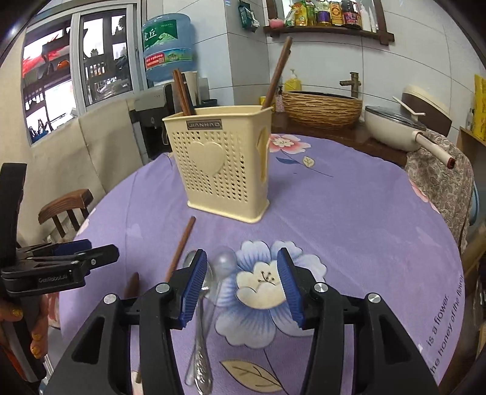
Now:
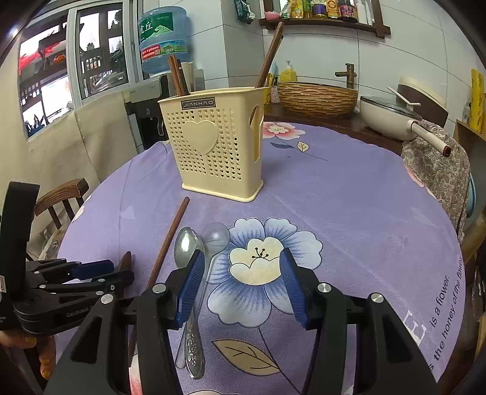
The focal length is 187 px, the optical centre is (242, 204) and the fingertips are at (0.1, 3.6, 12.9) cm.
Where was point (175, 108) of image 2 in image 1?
[180, 127]
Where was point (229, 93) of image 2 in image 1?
[235, 115]
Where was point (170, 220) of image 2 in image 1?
[177, 240]
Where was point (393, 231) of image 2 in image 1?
[396, 253]
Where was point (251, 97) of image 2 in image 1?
[258, 120]
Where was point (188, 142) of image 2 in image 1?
[194, 162]
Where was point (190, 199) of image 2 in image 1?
[196, 219]
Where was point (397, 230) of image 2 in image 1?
[401, 252]
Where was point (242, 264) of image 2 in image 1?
[249, 288]
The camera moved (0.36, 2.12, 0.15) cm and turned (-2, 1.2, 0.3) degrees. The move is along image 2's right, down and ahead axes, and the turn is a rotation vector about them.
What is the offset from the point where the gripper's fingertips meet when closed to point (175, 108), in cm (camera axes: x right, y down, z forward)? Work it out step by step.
Same point in image 1: (180, 127)
Lens distortion: too large to triangulate
Depth by eye ≈ 21.5 cm
Right of the camera ≈ -9.1 cm
Down from the camera ≈ -12.9 cm
From the fingertips = (right, down, depth) - fingertips = (-9.1, -12.9, 21.5) - (0.1, 3.6, 12.9) = (-9.2, -16.5, 8.6) cm
Is that point where the fingertips would close? no
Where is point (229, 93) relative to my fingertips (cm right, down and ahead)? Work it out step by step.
Same point in image 1: (235, 115)
Lens distortion: too large to triangulate
Depth by eye ≈ 17.5 cm
Right of the camera ≈ -1.5 cm
Down from the camera ≈ -12.0 cm
From the fingertips = (right, down, depth) - fingertips = (-1.5, -12.0, 17.5) - (0.1, 3.6, 12.9) = (-1.6, -15.6, 4.6) cm
Is that point where the fingertips would close? no
